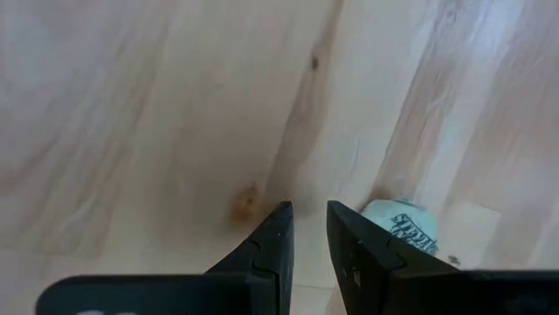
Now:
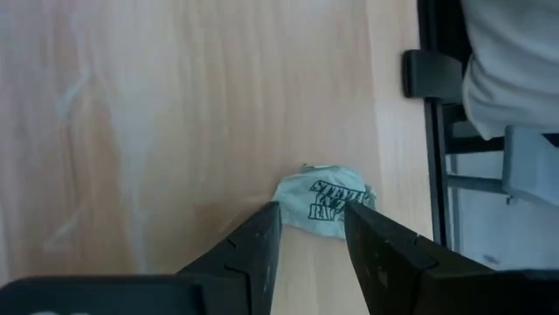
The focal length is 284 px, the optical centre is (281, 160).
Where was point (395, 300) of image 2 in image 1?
on the gripper
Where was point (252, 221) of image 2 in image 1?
on the gripper
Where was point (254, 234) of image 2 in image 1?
on the gripper
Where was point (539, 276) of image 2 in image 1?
on the gripper
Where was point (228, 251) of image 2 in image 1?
on the gripper
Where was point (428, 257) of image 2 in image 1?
on the gripper
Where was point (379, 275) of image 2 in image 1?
on the gripper
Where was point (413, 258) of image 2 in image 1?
on the gripper
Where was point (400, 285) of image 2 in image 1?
on the gripper
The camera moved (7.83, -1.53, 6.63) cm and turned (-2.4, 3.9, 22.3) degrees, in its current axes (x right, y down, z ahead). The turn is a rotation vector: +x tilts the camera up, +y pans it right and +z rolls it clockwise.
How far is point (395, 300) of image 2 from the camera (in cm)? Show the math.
Match in image 1: it moves with the camera, so can't triangulate
Depth by eye ≈ 6.8 cm
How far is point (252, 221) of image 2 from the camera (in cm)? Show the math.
Match in image 1: it moves with the camera, so can't triangulate
Depth by eye ≈ 8.5 cm
